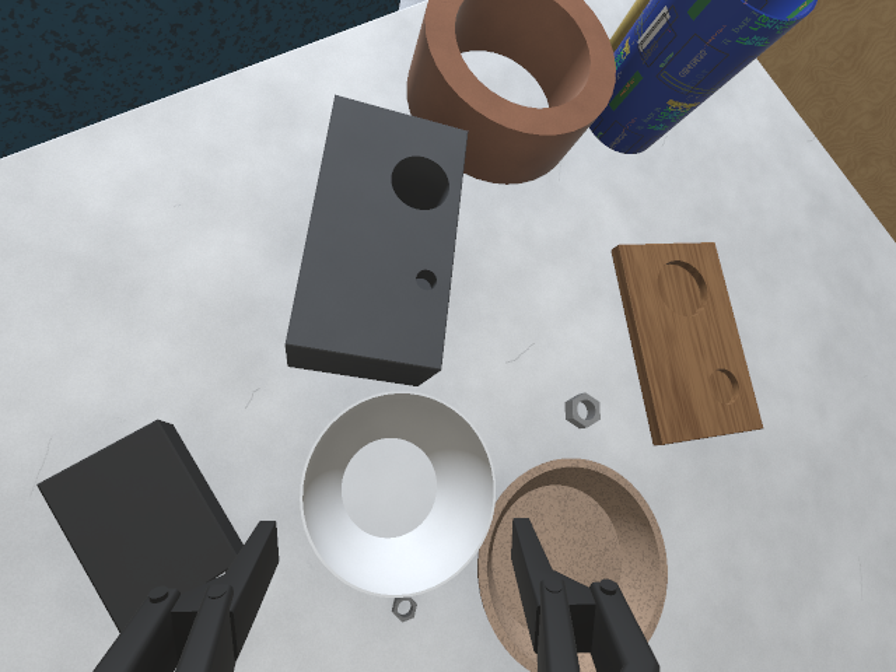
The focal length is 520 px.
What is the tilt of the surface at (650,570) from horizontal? approx. 70 degrees
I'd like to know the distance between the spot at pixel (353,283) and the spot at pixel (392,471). approx. 9.1 centimeters
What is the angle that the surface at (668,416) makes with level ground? approx. 0 degrees
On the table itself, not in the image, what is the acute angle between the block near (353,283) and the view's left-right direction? approx. 84 degrees
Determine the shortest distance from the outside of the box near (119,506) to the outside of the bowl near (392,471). approx. 2.6 centimeters
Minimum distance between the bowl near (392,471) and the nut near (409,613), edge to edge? approx. 1.7 centimeters
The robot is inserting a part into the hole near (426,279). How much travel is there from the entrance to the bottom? approx. 1.1 centimeters
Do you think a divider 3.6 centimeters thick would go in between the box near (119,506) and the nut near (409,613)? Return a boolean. true
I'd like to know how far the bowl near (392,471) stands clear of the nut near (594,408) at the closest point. approx. 6.3 centimeters
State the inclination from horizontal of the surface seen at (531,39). approx. 90 degrees
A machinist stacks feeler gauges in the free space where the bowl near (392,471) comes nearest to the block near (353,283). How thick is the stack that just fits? approx. 0.9 centimeters
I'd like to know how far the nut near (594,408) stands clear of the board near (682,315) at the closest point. approx. 3.3 centimeters
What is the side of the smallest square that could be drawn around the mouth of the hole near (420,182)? approx. 2.7 centimeters
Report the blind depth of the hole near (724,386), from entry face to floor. approx. 0.5 centimeters
